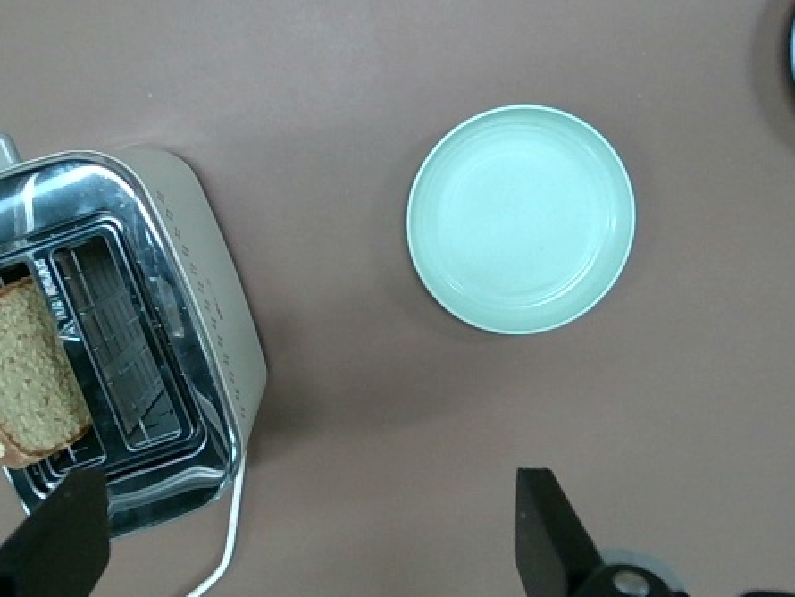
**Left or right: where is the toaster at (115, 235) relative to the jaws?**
Left, as far as I can tell.

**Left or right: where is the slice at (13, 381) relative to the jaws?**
Left, as far as I can tell.

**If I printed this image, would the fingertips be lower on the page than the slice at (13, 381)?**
Yes.

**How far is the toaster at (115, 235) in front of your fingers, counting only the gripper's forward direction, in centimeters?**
Around 26.7 cm to go.

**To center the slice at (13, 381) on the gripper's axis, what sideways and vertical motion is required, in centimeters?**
Shift 19.5 cm left and 5.5 cm down.

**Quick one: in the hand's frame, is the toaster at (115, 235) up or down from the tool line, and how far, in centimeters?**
You'd move 3.0 cm up.

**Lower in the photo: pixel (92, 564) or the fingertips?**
In the photo, pixel (92, 564) appears lower than the fingertips.

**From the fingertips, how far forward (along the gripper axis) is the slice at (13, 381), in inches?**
Around 9.5 in to go.

